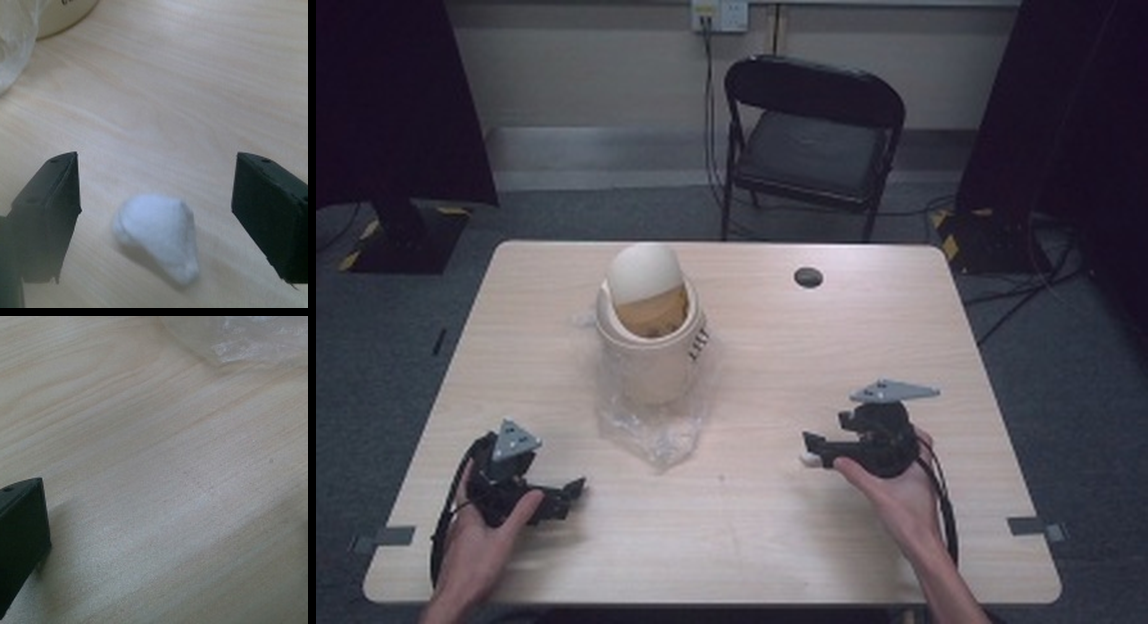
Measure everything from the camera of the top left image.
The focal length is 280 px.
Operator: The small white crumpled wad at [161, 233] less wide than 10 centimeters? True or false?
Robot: True.
